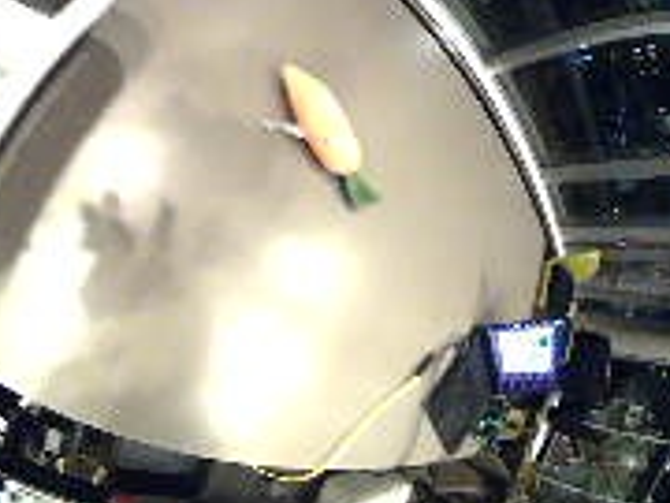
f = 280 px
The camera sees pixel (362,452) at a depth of 48.9 cm.
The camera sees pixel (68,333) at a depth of 20.5 cm.
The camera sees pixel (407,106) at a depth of 50.9 cm.
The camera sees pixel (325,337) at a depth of 41.0 cm.
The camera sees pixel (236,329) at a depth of 32.6 cm.
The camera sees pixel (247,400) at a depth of 33.9 cm.
